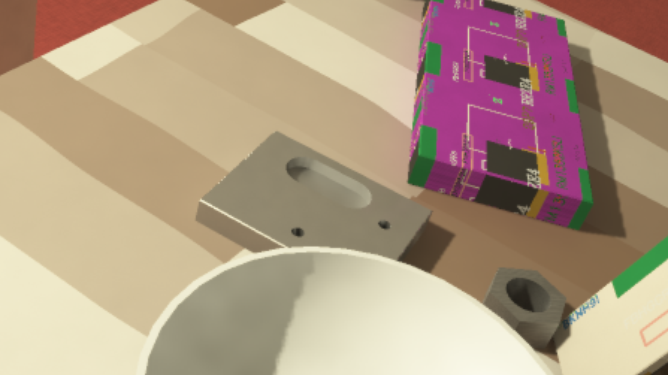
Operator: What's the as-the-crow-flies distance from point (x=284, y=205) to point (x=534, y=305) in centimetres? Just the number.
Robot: 12.2
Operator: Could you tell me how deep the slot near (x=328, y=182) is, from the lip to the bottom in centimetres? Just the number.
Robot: 0.6
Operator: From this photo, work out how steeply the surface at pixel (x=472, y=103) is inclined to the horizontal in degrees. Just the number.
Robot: 0
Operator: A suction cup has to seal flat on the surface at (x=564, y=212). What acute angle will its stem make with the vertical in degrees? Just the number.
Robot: 90
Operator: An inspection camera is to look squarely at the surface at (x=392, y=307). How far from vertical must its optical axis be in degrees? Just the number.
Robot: 54
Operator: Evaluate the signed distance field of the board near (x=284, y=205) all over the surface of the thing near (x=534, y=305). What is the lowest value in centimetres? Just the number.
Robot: 4.0
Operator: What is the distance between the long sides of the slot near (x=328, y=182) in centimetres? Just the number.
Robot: 2.2
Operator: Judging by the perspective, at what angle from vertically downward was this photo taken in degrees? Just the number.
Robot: 52
